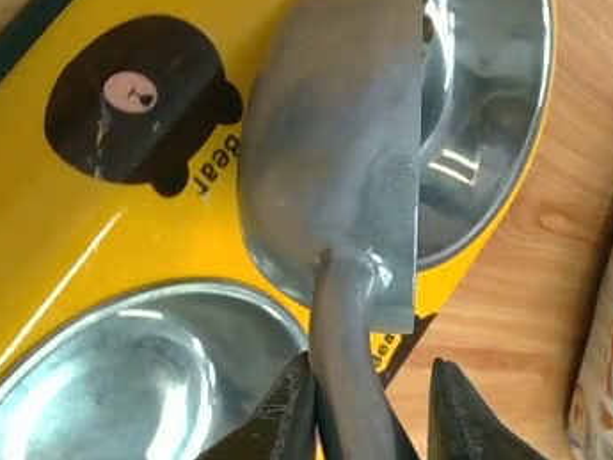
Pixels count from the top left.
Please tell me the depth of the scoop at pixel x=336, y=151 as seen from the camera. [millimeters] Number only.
156
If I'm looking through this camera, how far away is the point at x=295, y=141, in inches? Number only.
6.5
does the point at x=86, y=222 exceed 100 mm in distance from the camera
Yes
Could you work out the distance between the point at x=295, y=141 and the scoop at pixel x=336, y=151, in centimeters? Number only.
1.2
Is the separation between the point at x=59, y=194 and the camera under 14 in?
Yes
